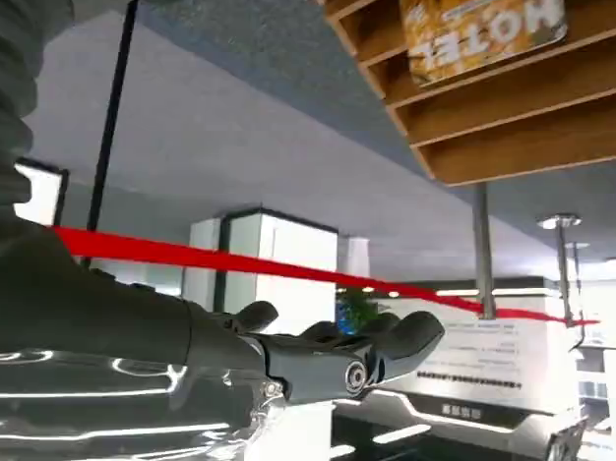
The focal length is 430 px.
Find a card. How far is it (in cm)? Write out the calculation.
Location: (477, 25)
Edge pixels: (404, 38), (562, 38)
Apparent size = 562 - 404 = 158 px
True size ≈ 5.5 cm
Distance from the camera = focal length · true size / apparent size = 430 · 5.5 / 158 = 15.0 cm
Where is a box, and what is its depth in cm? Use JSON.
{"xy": [528, 86], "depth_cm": 17.7}
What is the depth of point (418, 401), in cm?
570.7
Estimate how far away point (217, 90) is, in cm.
174.7
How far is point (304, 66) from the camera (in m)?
1.567
